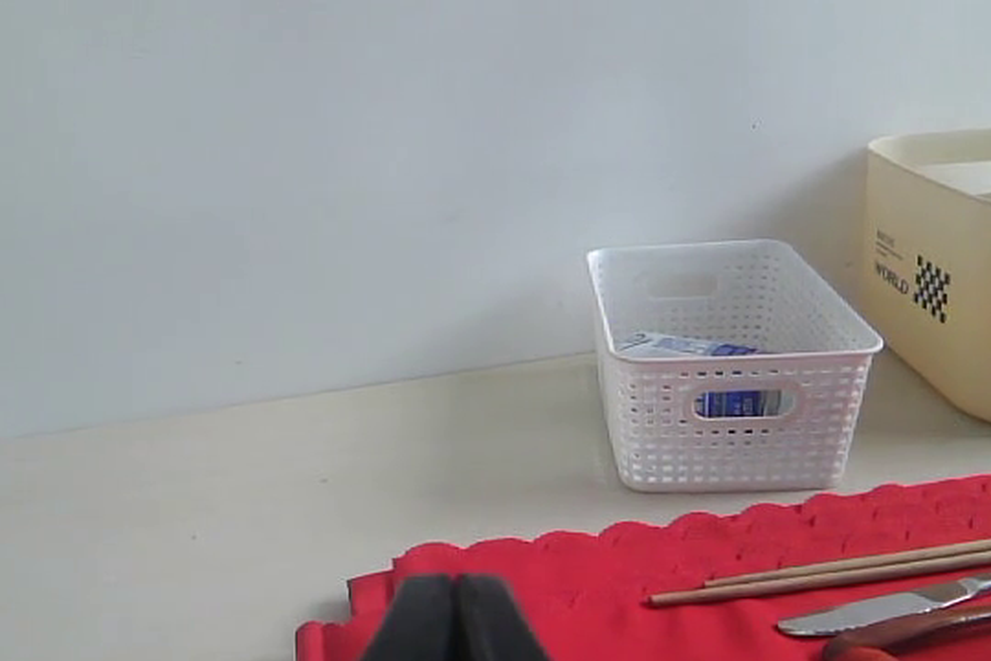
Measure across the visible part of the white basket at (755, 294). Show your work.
Physical size: about 14.8 cm
Opposite edges: (599, 373), (870, 360)
Size in pixels = sqrt((870 - 599)^2 + (373 - 360)^2) = 271 px
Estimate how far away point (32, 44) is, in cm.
57.5
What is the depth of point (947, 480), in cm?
51.9
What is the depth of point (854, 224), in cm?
78.8
